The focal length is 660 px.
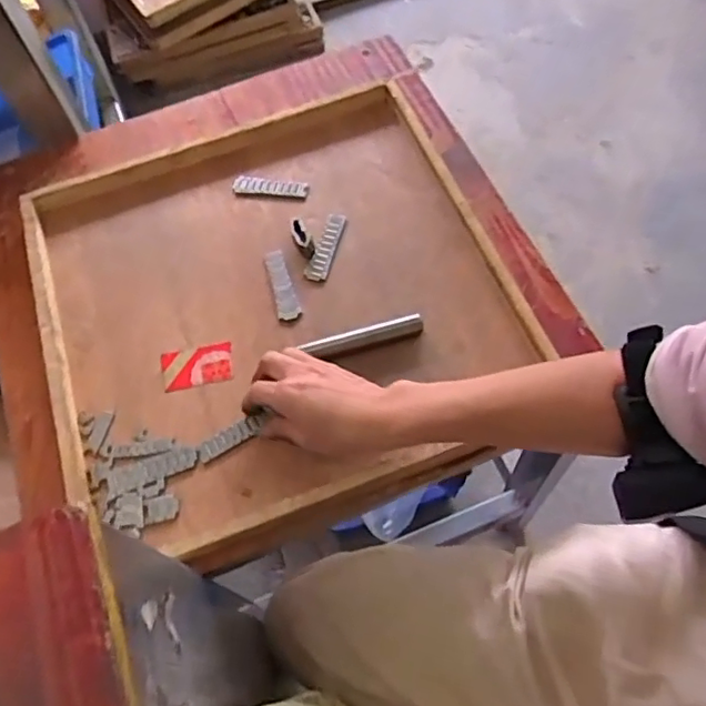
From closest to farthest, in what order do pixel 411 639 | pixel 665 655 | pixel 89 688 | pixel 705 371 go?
pixel 89 688 → pixel 705 371 → pixel 665 655 → pixel 411 639

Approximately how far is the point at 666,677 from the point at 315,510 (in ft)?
0.840

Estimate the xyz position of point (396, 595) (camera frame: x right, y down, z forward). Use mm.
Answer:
(36, 200, 543)

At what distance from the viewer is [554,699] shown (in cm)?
44.8

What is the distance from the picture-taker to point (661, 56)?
141.6 centimetres

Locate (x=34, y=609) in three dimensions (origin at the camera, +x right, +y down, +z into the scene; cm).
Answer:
(-14.0, 11.3, 28.9)

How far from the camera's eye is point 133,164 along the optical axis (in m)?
0.659

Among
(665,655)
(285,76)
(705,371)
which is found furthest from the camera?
(285,76)

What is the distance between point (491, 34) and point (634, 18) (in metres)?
0.311

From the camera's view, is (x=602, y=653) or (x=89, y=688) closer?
(x=89, y=688)

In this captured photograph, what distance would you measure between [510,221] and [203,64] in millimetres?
1081

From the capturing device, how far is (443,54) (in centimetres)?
143.3

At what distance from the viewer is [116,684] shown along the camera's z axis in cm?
27.8

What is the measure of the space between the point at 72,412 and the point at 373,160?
14.71 inches

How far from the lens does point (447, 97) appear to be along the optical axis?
138.5 cm

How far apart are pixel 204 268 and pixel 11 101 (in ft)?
0.929

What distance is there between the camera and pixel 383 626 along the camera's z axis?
1.765ft

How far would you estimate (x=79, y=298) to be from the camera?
62.5cm

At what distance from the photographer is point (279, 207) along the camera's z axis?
64.3 centimetres

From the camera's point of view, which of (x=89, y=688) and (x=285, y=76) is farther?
(x=285, y=76)

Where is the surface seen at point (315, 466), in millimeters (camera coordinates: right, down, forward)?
(-30, 90, 523)

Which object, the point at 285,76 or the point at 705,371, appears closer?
the point at 705,371

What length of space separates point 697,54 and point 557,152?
397 mm
